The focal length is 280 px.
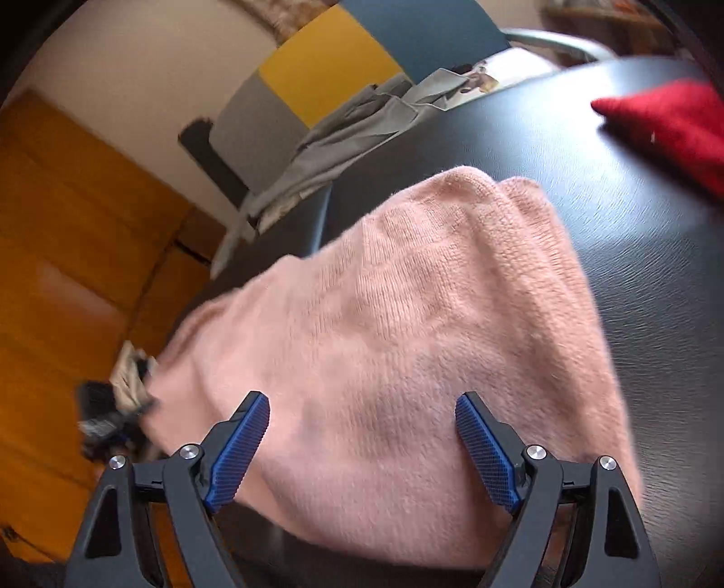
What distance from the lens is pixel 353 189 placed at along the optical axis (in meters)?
0.37

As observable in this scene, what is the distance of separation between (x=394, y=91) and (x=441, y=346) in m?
0.82

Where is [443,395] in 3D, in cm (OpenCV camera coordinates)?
(3.6, 3.6, 11.5)

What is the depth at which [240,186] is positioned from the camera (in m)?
1.02

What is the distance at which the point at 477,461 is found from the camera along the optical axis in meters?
0.08

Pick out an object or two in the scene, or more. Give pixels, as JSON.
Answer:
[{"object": "red garment", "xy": [670, 122]}]

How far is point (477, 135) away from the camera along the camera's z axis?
0.838 feet

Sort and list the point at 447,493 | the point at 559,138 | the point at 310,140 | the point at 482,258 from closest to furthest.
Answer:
the point at 447,493, the point at 482,258, the point at 559,138, the point at 310,140

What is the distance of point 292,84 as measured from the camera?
2.198 feet

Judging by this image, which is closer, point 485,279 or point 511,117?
point 485,279

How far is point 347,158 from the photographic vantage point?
66.4 centimetres

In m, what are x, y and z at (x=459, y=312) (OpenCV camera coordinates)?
(0.047, -0.001, 0.127)

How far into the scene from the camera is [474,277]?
0.423ft

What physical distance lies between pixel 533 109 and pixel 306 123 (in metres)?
0.83

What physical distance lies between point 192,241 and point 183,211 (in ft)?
0.62

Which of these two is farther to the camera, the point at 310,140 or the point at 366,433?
the point at 310,140

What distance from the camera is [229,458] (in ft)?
0.23

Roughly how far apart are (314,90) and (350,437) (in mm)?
991
